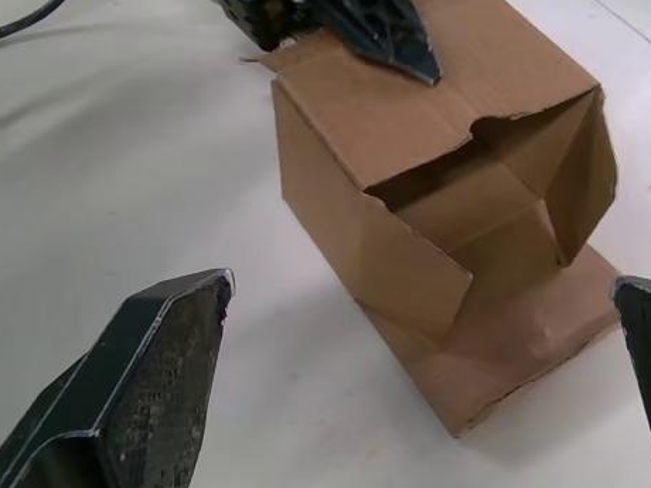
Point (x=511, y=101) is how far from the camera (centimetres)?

about 18.5 cm

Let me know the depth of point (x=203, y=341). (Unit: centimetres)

about 9.0 cm

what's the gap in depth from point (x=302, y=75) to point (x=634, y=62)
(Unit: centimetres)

about 9.2 cm

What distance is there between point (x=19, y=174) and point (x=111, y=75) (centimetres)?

about 6.7 cm

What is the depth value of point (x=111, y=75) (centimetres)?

about 28.4 cm

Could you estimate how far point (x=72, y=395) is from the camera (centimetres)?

about 6.3 cm

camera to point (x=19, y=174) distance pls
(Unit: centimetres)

about 25.5 cm

